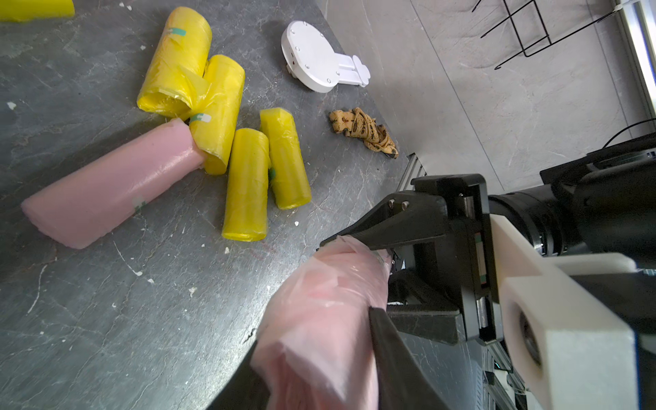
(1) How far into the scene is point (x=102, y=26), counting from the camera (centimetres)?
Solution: Close to 26.0 cm.
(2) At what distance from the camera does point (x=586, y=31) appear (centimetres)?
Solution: Around 46.6 cm.
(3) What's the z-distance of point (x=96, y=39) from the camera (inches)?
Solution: Around 9.9 in.
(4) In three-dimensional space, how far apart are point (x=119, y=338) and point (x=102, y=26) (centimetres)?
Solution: Estimated: 31.2 cm.
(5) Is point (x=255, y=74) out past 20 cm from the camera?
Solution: yes
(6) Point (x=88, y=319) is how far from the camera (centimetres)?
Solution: 19.1 cm from the camera.
